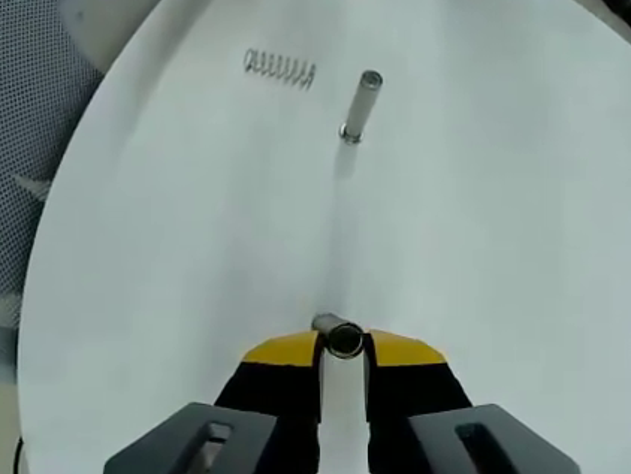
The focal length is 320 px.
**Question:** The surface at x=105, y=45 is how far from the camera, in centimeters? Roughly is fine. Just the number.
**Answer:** 20

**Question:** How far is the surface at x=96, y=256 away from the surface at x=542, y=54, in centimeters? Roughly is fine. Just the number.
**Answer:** 47

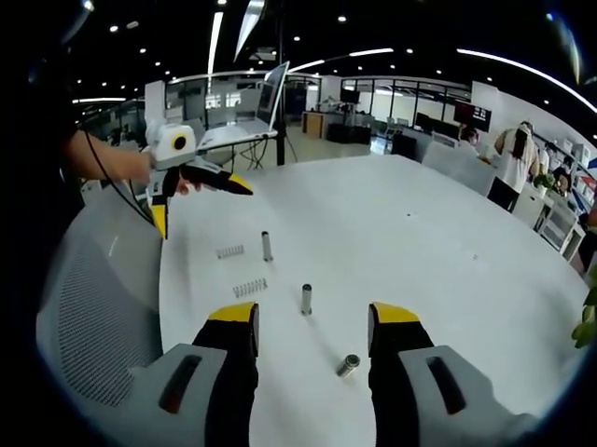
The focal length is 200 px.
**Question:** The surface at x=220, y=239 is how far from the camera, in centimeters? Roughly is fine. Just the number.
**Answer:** 38

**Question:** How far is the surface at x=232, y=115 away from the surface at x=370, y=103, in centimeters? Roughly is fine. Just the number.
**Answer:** 402

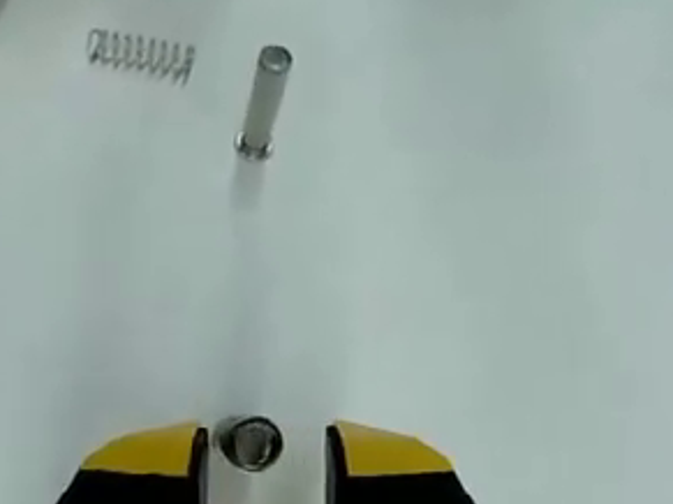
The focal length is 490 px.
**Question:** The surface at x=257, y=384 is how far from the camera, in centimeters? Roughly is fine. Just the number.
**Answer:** 17

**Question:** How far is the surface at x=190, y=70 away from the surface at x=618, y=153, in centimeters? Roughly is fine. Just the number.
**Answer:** 28

